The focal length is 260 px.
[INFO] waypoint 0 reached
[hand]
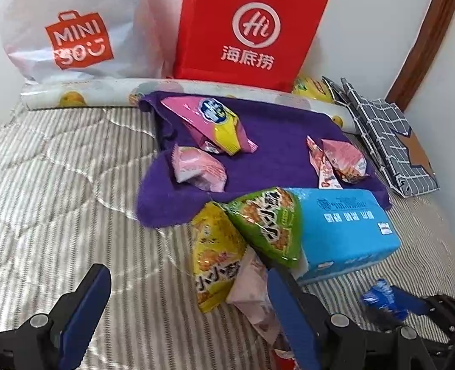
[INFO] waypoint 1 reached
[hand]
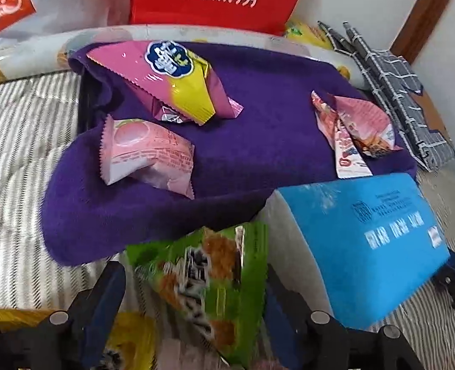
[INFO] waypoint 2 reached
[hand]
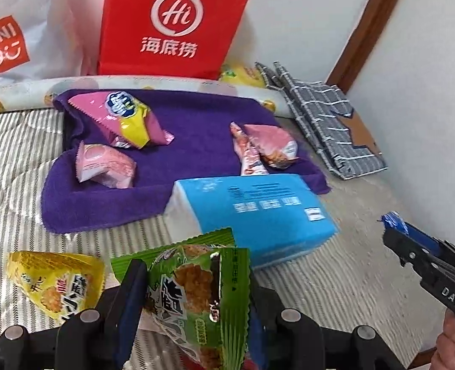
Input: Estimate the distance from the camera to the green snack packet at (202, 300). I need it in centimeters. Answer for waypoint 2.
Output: 8.2
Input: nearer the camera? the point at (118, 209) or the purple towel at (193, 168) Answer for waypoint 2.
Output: point at (118, 209)
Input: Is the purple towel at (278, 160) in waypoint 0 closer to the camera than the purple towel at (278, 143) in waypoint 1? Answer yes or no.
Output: no
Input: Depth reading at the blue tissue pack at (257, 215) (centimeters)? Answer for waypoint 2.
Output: 22.4
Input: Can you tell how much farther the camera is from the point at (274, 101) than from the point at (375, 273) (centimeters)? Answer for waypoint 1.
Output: 16.5
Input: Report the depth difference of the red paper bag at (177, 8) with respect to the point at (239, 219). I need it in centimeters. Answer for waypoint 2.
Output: 13.1
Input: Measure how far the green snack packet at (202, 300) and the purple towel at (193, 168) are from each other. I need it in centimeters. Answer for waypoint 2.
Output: 25.1
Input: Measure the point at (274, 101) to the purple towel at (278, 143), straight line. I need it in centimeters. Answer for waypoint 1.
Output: 6.9
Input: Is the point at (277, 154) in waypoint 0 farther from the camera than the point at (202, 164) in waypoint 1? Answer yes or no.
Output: yes
